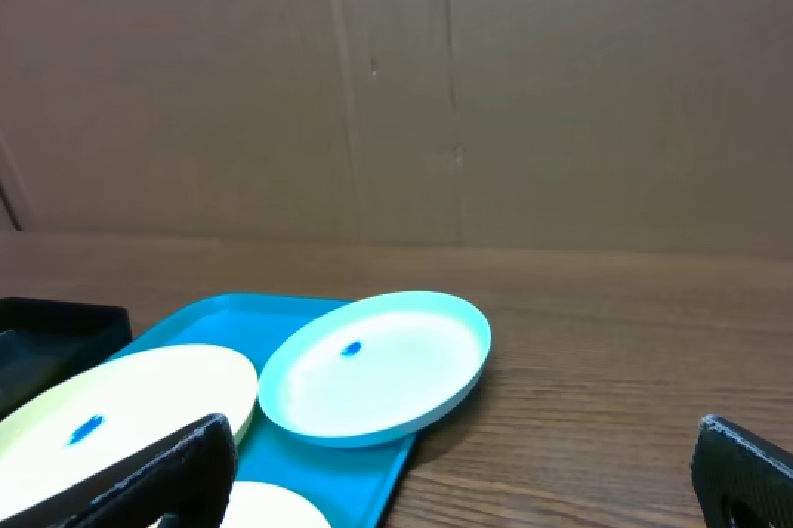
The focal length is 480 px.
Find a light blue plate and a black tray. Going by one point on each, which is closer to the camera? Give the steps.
Light blue plate: at (375, 369), depth ≈ 40.5 cm
Black tray: at (56, 337), depth ≈ 48.6 cm
Comparison: 40.5 < 48.6
Closer to the camera: light blue plate
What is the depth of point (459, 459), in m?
0.321
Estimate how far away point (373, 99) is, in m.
0.602
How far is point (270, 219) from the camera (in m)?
0.719
